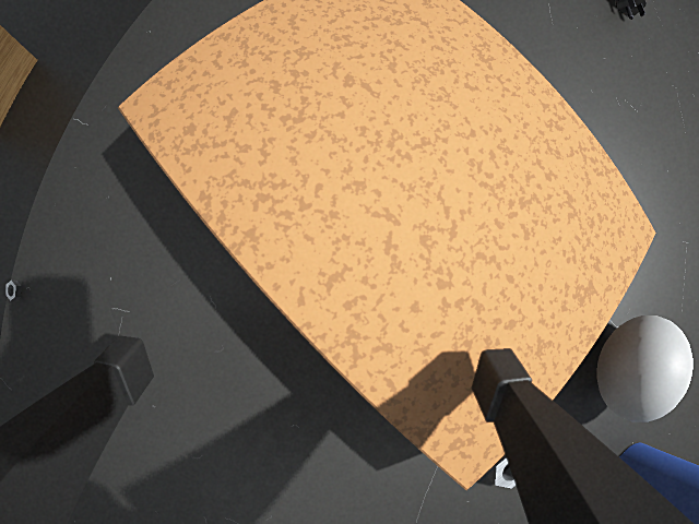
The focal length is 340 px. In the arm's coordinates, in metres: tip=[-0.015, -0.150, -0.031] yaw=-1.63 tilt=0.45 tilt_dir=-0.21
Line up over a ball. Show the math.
Ball: at (644, 368)
Spot straight below the gripper: (308, 347)
Gap right in the image ≈ 0.140 m
Gap up in the image ≈ -0.012 m
Image right, in the arm's axes = (cos(yaw), sin(yaw)) = (cos(-1.63), sin(-1.63)) = (-0.059, -0.998)
Image up, in the arm's axes = (-sin(yaw), cos(yaw)) = (0.998, -0.059)
Move = gap right × image right + gap up × image up = 0.140 × (-0.059, -0.998) + (-0.012) × (0.998, -0.059) = (-0.020, -0.139) m
New position = tip + move = (-0.015, -0.150) + (-0.020, -0.139) = (-0.035, -0.289) m
Distance to move = √((-0.020)² + (-0.139)²) = 0.140 m
Lined up before moving (within 0.02 m)? 0.140 ≥ 0.02, so no
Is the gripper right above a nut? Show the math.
Nut: at (13, 290)
Spot straight below the gripper: (308, 347)
Gap right in the image ≈ -0.166 m
Gap up in the image ≈ 0.014 m
Image right, in the arm's axes = (cos(yaw), sin(yaw)) = (cos(-1.63), sin(-1.63)) = (-0.059, -0.998)
Image up, in the arm's axes = (-sin(yaw), cos(yaw)) = (0.998, -0.059)
Move = gap right × image right + gap up × image up = -0.166 × (-0.059, -0.998) + 0.014 × (0.998, -0.059) = (0.024, 0.165) m
New position = tip + move = (-0.015, -0.150) + (0.024, 0.165) = (0.009, 0.015) m
Distance to move = √(0.024² + 0.165²) = 0.167 m
Lined up (within 0.02 m)? 0.167 ≥ 0.02, so no
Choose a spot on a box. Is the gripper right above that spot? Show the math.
Box: at (401, 200)
Spot straight below the gripper: (308, 347)
Gap right in the image ≈ 0.028 m
Gap up in the image ≈ 0.050 m
Image right, in the arm's axes = (cos(yaw), sin(yaw)) = (cos(-1.63), sin(-1.63)) = (-0.059, -0.998)
Image up, in the arm's axes = (-sin(yaw), cos(yaw)) = (0.998, -0.059)
Move = gap right × image right + gap up × image up = 0.028 × (-0.059, -0.998) + 0.050 × (0.998, -0.059) = (0.048, -0.031) m
New position = tip + move = (-0.015, -0.150) + (0.048, -0.031) = (0.033, -0.181) m
Distance to move = √(0.048² + (-0.031)²) = 0.057 m
Lined up (within 0.02 m)? 0.057 ≥ 0.02, so no
